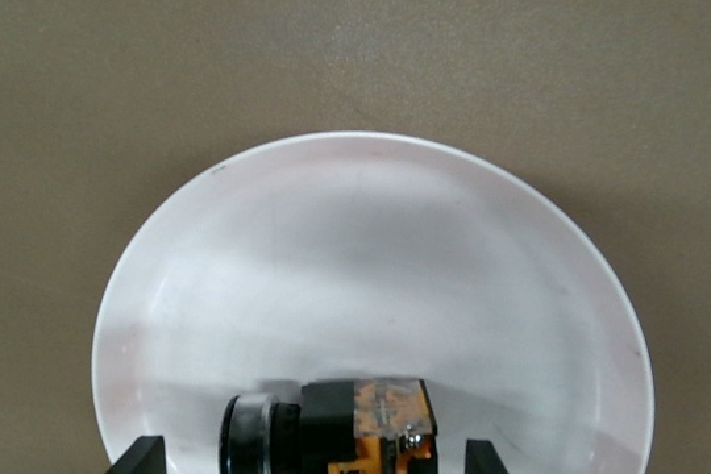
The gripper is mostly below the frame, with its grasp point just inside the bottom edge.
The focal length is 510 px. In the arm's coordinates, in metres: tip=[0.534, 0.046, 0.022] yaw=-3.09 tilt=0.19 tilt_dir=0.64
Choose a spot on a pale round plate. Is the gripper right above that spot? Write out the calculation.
Pale round plate: at (325, 254)
Going straight down, the gripper lands at: (319, 452)
Offset right in the image ~ -0.001 m
Offset up in the image ~ 0.060 m
Image right, in the arm's axes = (cos(yaw), sin(yaw)) = (cos(-3.09), sin(-3.09)) = (-0.999, -0.052)
Image up, in the arm's axes = (-sin(yaw), cos(yaw)) = (0.052, -0.999)
Move = offset right * image right + offset up * image up = -0.001 * (-0.999, -0.052) + 0.060 * (0.052, -0.999) = (0.004, -0.060) m
Target = tip + move = (0.534, 0.046) + (0.004, -0.060) = (0.538, -0.014) m
Length of the move = sqrt(0.004**2 + (-0.060)**2) = 0.060 m
Lined up (within 0.02 m)? 0.060 >= 0.02, so no
